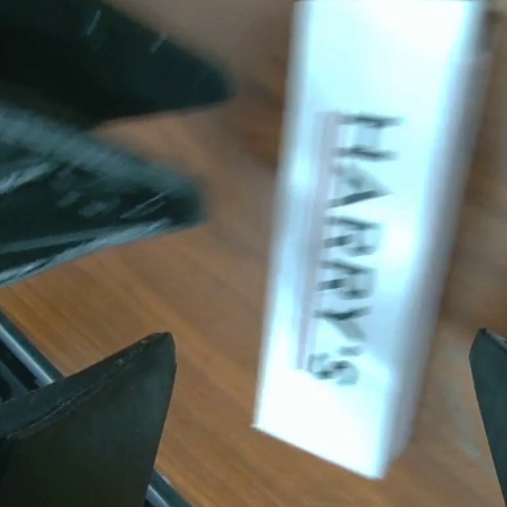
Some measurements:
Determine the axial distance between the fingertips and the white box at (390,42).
About 7.7 cm along the axis.

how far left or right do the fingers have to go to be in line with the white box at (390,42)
From here, 2.1 cm to the right.

